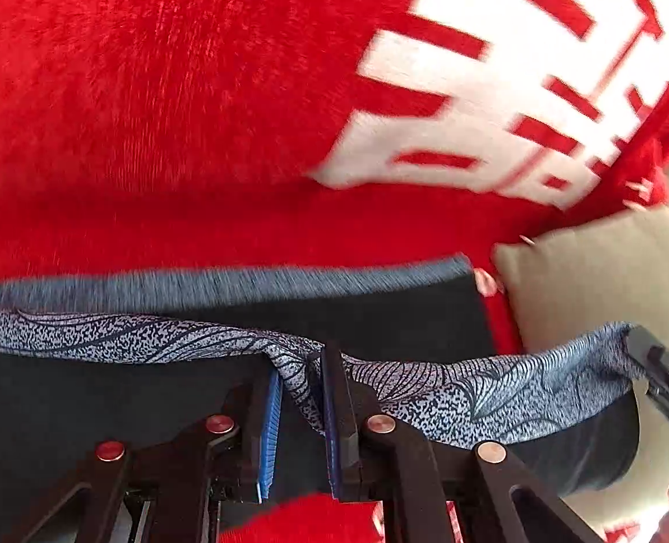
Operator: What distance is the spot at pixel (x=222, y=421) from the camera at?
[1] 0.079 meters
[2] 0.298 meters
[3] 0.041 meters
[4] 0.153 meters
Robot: [1]
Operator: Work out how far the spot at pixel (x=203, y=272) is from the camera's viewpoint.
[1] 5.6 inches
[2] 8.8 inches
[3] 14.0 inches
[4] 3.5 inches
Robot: [2]
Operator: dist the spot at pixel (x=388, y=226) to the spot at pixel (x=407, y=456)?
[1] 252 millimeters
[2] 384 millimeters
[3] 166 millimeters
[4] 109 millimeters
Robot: [1]
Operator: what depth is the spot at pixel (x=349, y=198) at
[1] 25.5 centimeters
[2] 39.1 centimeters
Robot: [1]
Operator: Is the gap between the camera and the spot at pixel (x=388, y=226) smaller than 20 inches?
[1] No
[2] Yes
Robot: [2]
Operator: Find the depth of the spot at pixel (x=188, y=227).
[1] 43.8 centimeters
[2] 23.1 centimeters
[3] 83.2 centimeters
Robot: [2]
